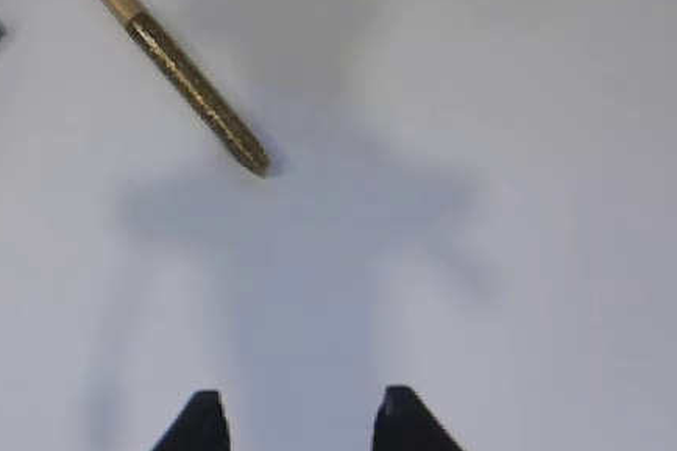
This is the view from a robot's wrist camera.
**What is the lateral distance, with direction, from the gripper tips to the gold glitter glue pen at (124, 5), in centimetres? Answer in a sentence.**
My estimate is 7.8 cm left.

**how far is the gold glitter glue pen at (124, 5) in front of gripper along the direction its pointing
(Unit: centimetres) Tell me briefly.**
Looks like 28.8 cm.

